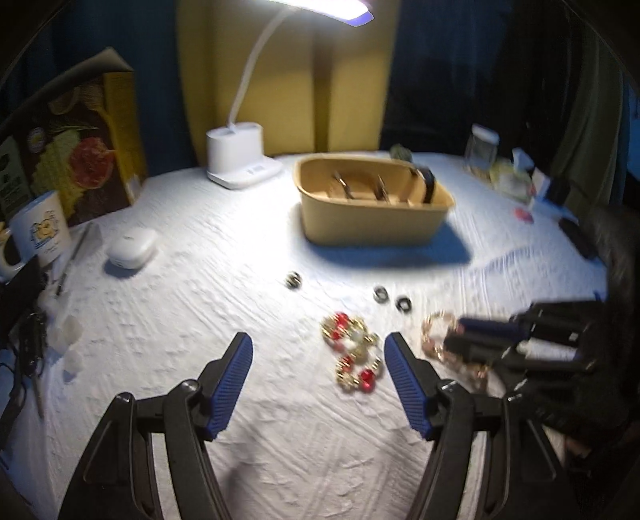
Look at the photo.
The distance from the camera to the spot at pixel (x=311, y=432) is 124 millimeters.
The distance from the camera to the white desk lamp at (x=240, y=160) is 331 millimeters.
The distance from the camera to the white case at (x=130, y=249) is 191 millimeters.
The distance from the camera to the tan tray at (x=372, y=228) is 219 millimeters.
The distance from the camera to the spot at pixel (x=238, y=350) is 101 millimeters.
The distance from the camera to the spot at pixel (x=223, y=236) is 244 millimeters.
